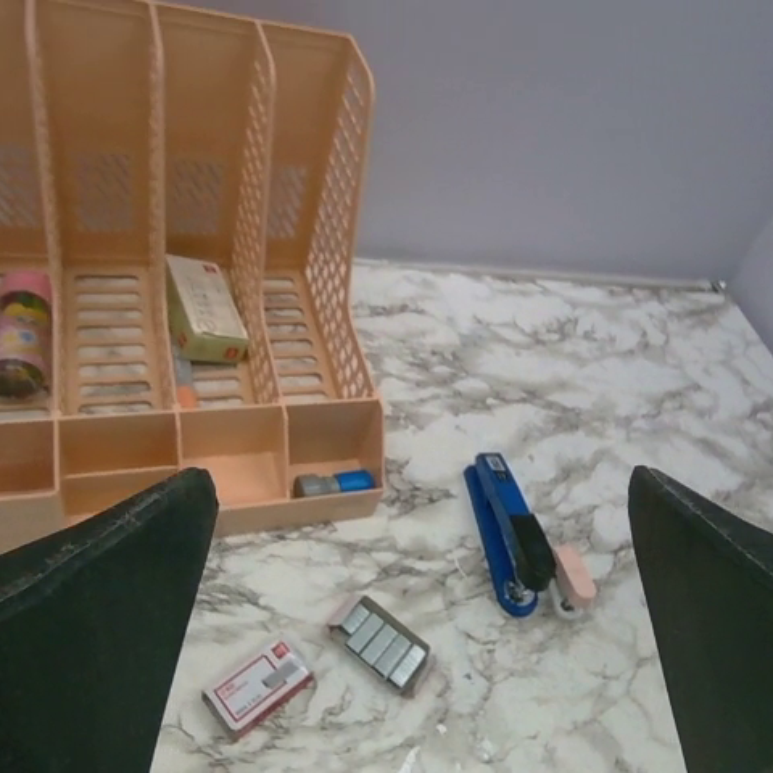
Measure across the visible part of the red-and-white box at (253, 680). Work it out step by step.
True size ~ 3.8 cm
Endpoints: (242, 665), (275, 709)
Size in pixels = sqrt((275 - 242)**2 + (709 - 665)**2) = 55 px
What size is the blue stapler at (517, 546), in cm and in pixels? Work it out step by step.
True size ~ 14.7 cm
Endpoints: (492, 452), (534, 610)
Size in pixels = sqrt((534 - 492)**2 + (610 - 452)**2) = 163 px
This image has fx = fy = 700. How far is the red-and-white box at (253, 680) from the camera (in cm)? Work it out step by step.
Distance from the camera = focal length * true size / size in pixels = 700 * 3.8 / 55 = 48.4 cm
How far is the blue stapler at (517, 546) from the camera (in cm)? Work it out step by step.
Distance from the camera = focal length * true size / size in pixels = 700 * 14.7 / 163 = 63.1 cm
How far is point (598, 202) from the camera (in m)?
0.886
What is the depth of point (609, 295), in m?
0.967
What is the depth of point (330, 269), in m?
0.689
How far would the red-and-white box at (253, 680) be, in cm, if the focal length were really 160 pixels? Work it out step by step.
Distance from the camera = focal length * true size / size in pixels = 160 * 3.8 / 55 = 11.1 cm
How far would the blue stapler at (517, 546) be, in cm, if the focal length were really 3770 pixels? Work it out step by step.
Distance from the camera = focal length * true size / size in pixels = 3770 * 14.7 / 163 = 340.0 cm
